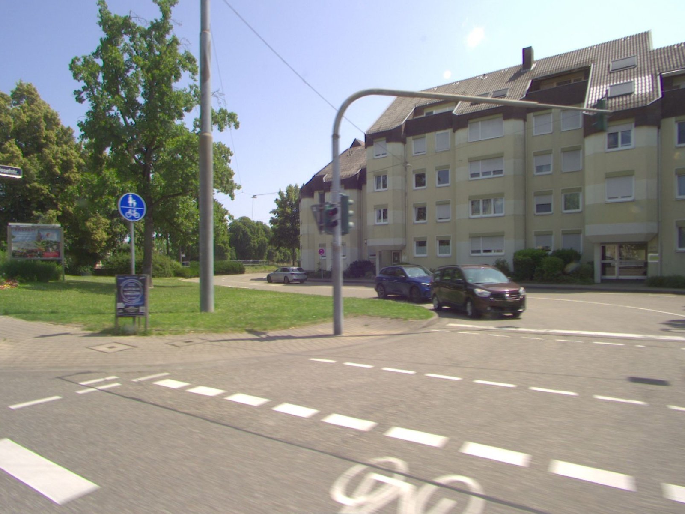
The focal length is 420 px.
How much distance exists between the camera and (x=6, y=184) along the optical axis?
1590 inches

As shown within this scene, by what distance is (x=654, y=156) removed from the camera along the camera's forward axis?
2253 centimetres

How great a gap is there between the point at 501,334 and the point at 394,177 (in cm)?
2645

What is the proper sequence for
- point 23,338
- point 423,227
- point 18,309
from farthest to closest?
point 423,227
point 18,309
point 23,338

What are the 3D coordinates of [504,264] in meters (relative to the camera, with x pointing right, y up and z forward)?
(10.76, -0.45, 27.92)

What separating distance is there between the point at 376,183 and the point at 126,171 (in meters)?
19.4

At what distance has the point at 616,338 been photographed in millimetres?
9107

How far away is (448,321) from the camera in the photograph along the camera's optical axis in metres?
12.7

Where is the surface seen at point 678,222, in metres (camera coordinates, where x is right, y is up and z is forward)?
(18.16, 1.77, 22.72)

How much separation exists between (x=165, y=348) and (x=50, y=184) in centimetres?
3563

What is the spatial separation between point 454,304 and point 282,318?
624 centimetres

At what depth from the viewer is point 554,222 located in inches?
1150

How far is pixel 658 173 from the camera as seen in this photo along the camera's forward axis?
74.2 ft

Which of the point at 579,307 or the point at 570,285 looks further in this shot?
the point at 570,285

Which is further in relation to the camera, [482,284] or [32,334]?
[482,284]

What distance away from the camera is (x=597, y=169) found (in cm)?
2378

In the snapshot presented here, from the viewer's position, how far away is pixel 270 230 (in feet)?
229

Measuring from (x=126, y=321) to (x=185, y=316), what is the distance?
5.29ft

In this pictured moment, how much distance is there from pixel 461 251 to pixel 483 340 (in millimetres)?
23414

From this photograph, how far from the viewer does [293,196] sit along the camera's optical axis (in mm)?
69416

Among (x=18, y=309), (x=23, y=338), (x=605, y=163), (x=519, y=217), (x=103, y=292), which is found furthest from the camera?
(x=519, y=217)

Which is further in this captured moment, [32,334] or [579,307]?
[579,307]

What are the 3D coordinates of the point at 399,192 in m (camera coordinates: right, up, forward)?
(4.76, 5.11, 35.03)
